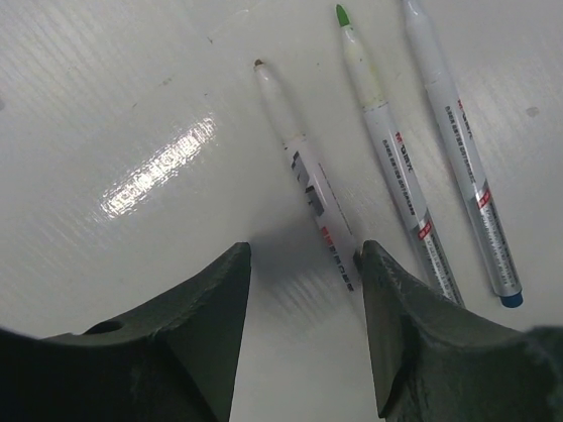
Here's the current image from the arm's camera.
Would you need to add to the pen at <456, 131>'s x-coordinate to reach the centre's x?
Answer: no
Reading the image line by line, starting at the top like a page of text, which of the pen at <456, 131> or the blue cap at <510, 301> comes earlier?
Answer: the pen
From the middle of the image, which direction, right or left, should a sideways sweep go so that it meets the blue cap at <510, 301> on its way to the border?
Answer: right
